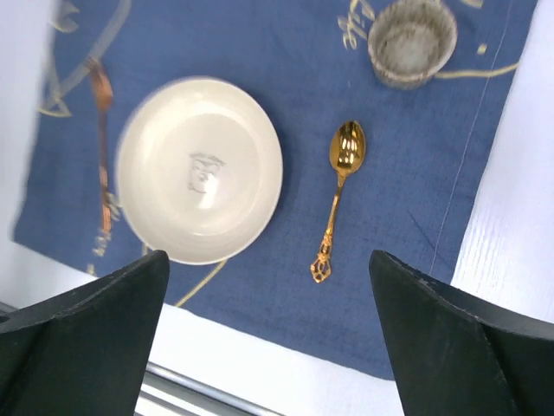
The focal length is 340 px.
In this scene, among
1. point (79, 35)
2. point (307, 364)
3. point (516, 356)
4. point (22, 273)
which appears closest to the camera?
point (516, 356)

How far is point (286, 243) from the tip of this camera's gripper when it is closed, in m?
0.212

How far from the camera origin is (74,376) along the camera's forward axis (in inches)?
3.12

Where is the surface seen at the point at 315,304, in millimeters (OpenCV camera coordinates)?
(40, 98, 353)

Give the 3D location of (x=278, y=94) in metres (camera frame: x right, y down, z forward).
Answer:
(0.001, -0.123, 0.359)

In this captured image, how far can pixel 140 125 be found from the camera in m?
0.387

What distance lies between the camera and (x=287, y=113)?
1.170 ft

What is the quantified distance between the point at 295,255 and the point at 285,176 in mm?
84

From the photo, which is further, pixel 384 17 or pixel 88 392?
pixel 384 17

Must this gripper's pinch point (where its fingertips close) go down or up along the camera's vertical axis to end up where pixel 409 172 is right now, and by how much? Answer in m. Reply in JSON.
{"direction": "up", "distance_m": 0.057}

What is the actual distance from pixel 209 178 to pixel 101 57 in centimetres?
21.8

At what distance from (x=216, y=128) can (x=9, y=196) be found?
332 mm

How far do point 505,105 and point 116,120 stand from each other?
0.421 m

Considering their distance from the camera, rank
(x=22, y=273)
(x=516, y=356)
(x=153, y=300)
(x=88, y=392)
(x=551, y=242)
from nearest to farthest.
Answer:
(x=516, y=356), (x=88, y=392), (x=153, y=300), (x=551, y=242), (x=22, y=273)

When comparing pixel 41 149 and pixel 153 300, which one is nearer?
pixel 153 300

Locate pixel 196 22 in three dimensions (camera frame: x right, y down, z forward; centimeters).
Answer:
(-9.1, -21.4, 38.4)

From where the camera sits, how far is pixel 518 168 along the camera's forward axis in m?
0.302

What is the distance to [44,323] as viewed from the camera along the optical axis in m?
0.071

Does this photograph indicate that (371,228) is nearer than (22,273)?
Yes

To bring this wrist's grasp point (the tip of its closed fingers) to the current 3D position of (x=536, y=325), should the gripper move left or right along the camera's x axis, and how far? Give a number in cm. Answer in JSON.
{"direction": "right", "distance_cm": 6.1}

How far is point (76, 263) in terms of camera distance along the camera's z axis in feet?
1.437

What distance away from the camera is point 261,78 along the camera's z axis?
36.4cm

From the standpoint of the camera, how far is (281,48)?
35.7cm

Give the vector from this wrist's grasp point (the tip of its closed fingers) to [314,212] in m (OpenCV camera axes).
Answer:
(0.043, -0.018, 0.202)

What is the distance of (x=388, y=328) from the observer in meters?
0.129

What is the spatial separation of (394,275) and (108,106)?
1.378 ft

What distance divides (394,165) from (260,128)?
0.140 m
